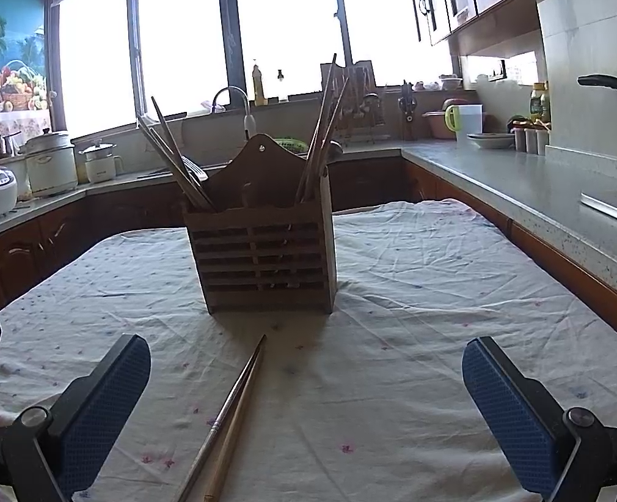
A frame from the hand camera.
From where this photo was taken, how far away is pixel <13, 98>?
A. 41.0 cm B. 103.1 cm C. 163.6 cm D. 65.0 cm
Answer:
C
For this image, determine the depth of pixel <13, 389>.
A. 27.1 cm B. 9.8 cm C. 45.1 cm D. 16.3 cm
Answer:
A
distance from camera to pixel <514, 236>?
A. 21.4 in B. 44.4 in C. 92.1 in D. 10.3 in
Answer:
A
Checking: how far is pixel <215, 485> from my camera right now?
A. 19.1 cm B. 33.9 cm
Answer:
A
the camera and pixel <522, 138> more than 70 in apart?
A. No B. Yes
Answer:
A
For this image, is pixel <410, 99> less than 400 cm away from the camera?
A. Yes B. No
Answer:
A
